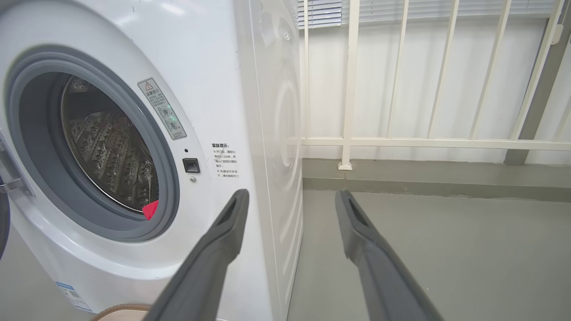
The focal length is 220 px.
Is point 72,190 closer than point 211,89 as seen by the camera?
No

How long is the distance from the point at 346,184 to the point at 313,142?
31.2cm

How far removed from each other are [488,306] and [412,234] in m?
0.315

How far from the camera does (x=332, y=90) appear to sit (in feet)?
4.003

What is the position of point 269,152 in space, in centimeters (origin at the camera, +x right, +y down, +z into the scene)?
(-2.5, -4.1, 34.1)

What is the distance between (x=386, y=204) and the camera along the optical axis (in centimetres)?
104.0

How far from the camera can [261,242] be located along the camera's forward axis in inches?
13.14

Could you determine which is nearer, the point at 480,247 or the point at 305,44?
the point at 480,247

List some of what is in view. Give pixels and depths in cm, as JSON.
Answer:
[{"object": "white railing", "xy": [402, 142], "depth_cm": 115.1}]

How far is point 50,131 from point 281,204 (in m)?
0.485

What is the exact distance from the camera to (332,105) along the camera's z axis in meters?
1.253

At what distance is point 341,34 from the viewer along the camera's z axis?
1.106 metres

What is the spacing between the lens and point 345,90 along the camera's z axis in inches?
47.39

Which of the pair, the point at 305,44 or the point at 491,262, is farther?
the point at 305,44

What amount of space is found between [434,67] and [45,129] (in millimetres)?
1458

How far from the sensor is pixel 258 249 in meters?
0.341

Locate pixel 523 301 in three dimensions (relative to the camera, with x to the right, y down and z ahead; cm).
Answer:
(66.2, 34.2, 56.0)

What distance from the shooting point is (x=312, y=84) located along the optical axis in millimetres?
1233
